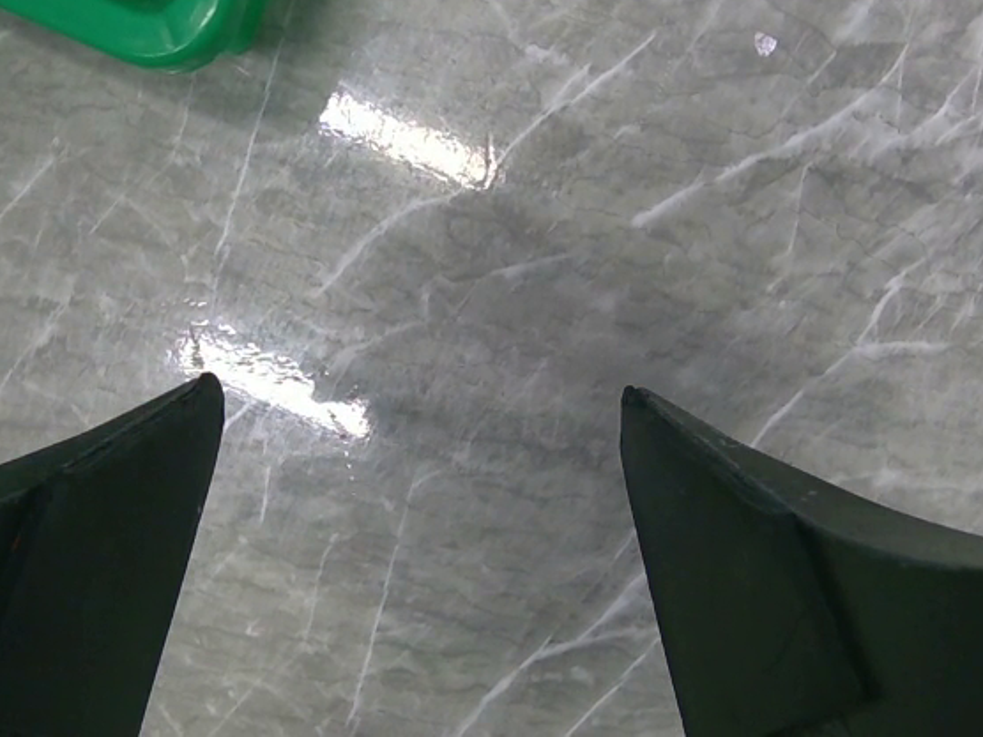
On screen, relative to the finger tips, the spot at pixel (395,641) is lower.
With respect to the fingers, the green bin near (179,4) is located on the left.
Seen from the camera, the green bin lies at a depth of 15.1 centimetres.
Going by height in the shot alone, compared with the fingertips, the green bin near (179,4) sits higher.
